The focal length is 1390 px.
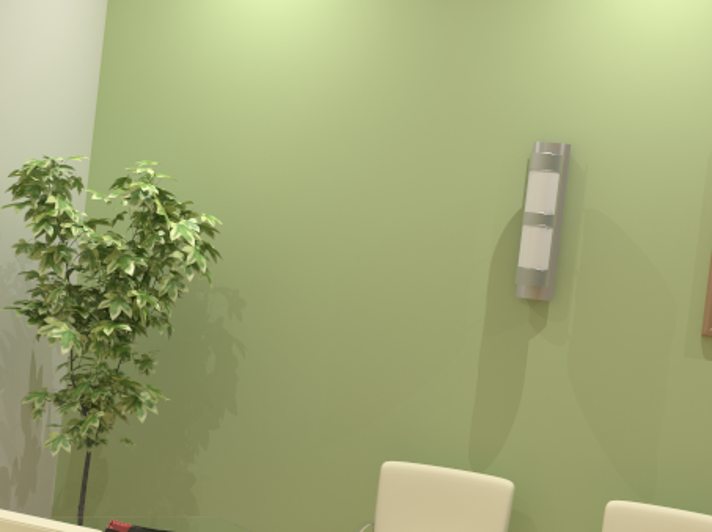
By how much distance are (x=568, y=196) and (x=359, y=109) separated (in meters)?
0.88

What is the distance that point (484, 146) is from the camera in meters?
5.36

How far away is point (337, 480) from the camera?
5.49 meters

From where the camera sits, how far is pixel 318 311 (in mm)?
5534

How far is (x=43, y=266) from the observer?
4.93 m

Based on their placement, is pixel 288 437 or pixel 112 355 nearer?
pixel 112 355

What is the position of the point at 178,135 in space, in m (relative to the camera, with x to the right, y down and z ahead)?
(-0.73, -0.54, 5.73)

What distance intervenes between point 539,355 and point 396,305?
1.88 feet

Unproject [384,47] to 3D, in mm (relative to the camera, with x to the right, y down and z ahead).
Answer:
(106, -849, 5485)

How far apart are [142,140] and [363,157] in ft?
3.18

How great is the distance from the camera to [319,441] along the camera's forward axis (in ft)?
18.1

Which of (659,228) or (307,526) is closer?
(659,228)

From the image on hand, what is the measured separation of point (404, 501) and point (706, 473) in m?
1.06

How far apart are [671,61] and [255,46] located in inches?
63.2

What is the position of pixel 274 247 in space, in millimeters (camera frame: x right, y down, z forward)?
(-328, -76, 5595)

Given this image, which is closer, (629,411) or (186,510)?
(629,411)

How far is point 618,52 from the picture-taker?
206 inches

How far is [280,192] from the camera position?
559cm

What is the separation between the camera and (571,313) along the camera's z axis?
5.24 meters

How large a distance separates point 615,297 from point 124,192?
5.99 feet

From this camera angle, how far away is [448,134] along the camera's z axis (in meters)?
5.40
